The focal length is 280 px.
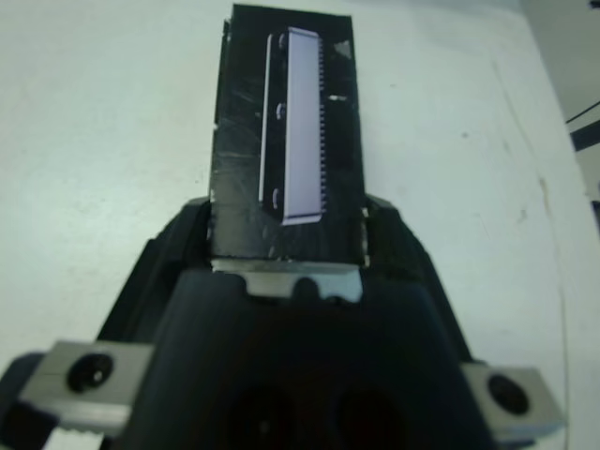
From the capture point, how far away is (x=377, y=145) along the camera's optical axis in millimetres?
170

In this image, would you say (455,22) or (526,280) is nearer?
(526,280)

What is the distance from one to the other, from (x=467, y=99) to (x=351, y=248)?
0.567ft

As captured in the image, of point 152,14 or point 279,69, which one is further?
point 152,14

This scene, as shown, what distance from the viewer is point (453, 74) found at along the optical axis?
0.20 meters

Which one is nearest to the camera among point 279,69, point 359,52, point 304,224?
point 304,224

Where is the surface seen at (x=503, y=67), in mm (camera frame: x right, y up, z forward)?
(168, 123, 209)

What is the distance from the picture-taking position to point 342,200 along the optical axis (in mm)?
102

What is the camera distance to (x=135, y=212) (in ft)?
0.45

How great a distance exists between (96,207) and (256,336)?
0.13m

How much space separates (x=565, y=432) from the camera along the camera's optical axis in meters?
0.14

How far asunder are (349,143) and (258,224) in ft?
0.16

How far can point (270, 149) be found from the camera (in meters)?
0.11

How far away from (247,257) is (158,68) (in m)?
0.15

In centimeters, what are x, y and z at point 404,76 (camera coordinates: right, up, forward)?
(8.2, 10.4, 19.1)

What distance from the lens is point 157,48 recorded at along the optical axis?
17.3cm

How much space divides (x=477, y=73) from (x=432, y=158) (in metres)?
0.09

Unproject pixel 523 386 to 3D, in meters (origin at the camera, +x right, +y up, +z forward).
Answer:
(0.043, -0.029, 0.048)

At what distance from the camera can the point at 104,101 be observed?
0.15 metres

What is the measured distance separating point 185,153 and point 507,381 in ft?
0.52

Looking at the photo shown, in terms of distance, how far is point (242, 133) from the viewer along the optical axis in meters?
0.11

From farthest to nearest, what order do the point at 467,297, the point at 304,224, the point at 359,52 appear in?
the point at 359,52 → the point at 467,297 → the point at 304,224

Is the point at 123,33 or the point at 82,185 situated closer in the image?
the point at 82,185
